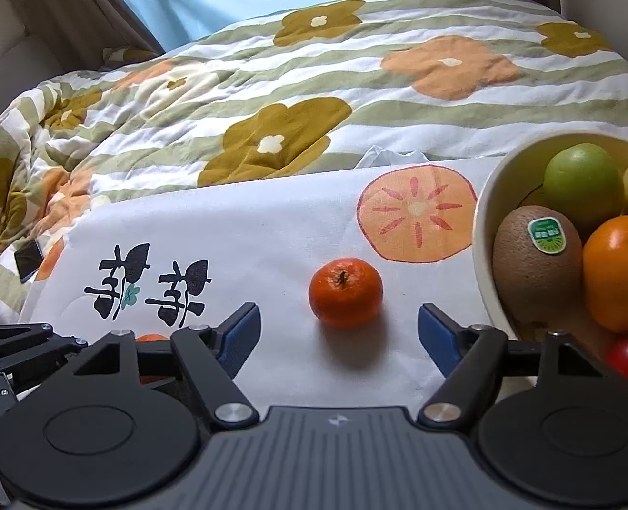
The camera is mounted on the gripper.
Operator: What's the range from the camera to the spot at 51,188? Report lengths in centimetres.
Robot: Seen from the camera, the spot at 51,188 lies at a depth of 74.5 centimetres.
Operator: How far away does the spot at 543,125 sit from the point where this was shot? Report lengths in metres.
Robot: The spot at 543,125 appears at a camera distance of 0.467 metres.
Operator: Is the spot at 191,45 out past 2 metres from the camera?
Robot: Nope.
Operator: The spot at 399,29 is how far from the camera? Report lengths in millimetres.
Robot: Seen from the camera, the spot at 399,29 lies at a depth of 744 millimetres.
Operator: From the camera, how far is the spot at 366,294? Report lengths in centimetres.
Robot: The spot at 366,294 has a depth from the camera of 17.5 centimetres.
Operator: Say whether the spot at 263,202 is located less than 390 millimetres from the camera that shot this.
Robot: Yep.
